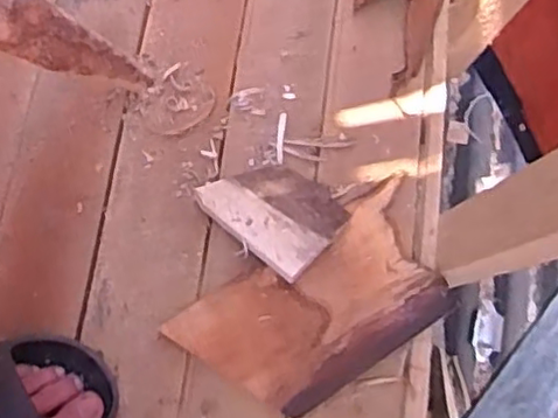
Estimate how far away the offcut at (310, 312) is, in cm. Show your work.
Edges: (163, 336), (399, 187)
Physical size ≈ 22.9 cm
Size in pixels = √((399 − 163)² + (336 − 187)²) = 279 px
Focal length ≈ 730 px
Distance from the camera = focal length × physical size ÷ size in pixels = 730 × 22.9 ÷ 279 = 59.9 cm
